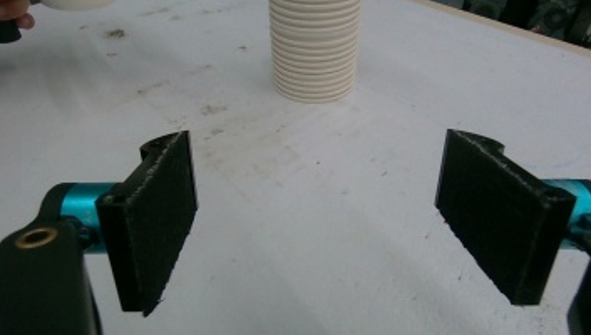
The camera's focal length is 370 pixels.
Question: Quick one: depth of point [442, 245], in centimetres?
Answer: 20.0 cm

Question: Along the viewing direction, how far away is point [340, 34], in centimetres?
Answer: 27.6 cm

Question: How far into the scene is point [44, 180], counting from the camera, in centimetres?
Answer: 24.1 cm

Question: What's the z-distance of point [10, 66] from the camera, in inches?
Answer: 14.3 in

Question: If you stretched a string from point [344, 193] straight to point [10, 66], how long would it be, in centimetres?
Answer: 36.8 cm

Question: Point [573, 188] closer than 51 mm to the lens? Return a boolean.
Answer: False

